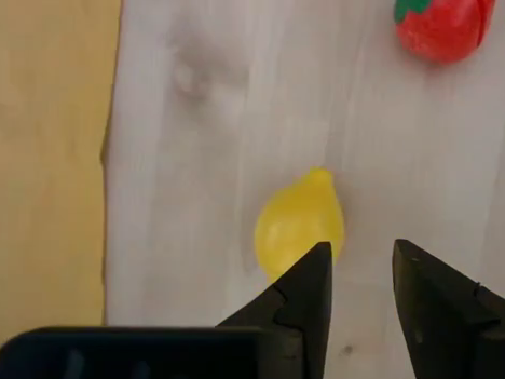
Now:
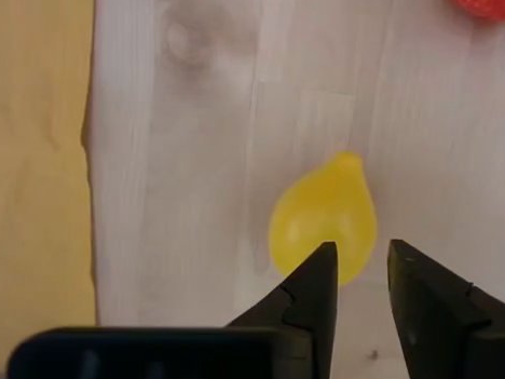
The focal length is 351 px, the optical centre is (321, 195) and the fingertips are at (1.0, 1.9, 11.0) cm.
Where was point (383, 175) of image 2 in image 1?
[352, 188]
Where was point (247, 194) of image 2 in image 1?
[237, 206]
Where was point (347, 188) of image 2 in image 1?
[319, 197]
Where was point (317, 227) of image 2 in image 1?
[293, 232]
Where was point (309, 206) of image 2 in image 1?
[286, 214]
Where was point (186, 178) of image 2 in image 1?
[186, 191]
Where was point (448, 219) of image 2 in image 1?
[409, 227]
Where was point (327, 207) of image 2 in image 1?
[302, 215]
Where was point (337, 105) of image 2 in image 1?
[314, 129]
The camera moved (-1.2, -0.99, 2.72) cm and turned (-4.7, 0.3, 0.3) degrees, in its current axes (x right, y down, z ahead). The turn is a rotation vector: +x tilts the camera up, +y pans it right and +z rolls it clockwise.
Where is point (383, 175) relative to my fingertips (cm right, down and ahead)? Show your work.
Same point in image 1: (352, 188)
Lens distortion: small
Corrected for the turn = (352, 188) rotated by (4.7, -0.3, -0.3) degrees = (350, 159)
Shift in x = 350 - 383 = -33 px
Pixels from centre = 350 - 321 = 29 px
Depth = (focal length · move right - pixels from centre · move ahead) / shift = (351 · (-1.2) - 29 · 2.72) / (-33) = (-421.2 - 78.88) / (-33) = -500.08 / (-33) = 15.2 cm
Right of the camera = (x - centre x) · depth / focal length = (383 - 321) · 15.2 / 351 = 2.7 cm
Down from the camera = (y - centre y) · depth / focal length = (175 - 195) · 15.2 / 351 = -0.9 cm
From the fingertips = (right, down, depth) - fingertips = (2.7, -0.9, 15.2) - (1.0, 1.9, 11.0) = (1.7, -2.8, 4.2) cm
Between the fingers? no
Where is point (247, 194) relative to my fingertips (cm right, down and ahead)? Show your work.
Same point in image 1: (237, 206)
Lens distortion: small, but there's too little parallax to triangulate reliably
Depth by eye ≈ 16.1 cm
Right of the camera = (x - centre x) · depth / focal length = (247 - 321) · 16.1 / 351 = -3.4 cm
Down from the camera = (y - centre y) · depth / focal length = (194 - 195) · 16.1 / 351 = 0.0 cm
From the fingertips = (right, down, depth) - fingertips = (-3.4, 0.0, 16.1) - (1.0, 1.9, 11.0) = (-4.4, -1.9, 5.1) cm
Between the fingers? no
